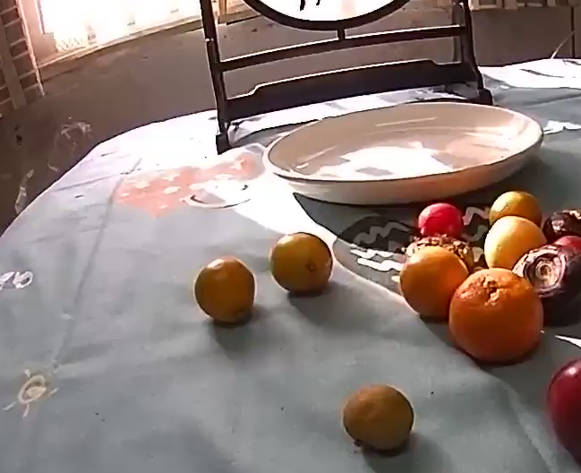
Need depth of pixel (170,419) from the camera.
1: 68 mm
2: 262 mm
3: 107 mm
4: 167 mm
2: 262 mm
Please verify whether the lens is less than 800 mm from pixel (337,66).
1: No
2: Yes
1: No
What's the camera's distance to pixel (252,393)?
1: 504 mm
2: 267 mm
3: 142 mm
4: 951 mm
2: 267 mm
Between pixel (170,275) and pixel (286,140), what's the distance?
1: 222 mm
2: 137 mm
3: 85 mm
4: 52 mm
1: 222 mm
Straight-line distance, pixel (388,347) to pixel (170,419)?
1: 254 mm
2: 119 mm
2: 119 mm
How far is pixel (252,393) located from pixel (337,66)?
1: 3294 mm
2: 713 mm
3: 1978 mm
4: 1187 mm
4: 1187 mm
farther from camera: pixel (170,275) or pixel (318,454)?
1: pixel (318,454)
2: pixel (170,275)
2: pixel (170,275)
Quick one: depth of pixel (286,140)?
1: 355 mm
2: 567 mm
2: 567 mm
